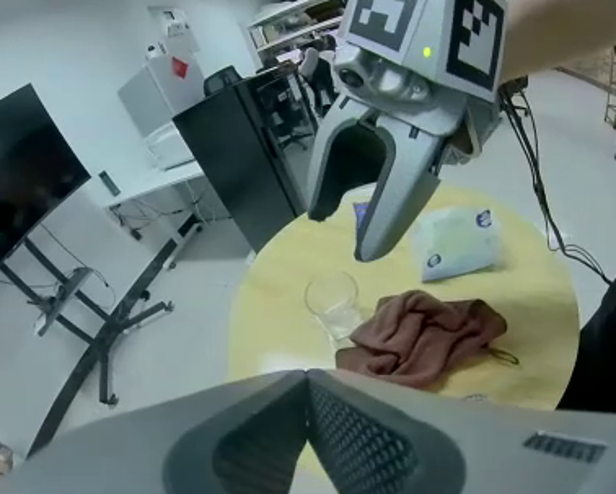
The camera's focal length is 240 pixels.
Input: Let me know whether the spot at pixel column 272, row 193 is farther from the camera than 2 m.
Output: no
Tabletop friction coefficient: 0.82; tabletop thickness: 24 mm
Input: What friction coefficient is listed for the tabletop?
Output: The tabletop's listed friction coefficient is 0.82.
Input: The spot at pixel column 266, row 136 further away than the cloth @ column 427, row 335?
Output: yes
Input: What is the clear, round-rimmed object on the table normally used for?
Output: Holding drinks
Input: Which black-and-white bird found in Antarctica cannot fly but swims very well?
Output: The penguin
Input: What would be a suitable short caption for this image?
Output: A robot's view of a tabletop in a busy lab-like room.
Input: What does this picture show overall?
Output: It shows robot grippers above a round table holding several items, in a room with a screen on a stand and other equipment.
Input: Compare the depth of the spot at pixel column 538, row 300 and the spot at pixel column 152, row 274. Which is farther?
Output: spot at pixel column 152, row 274
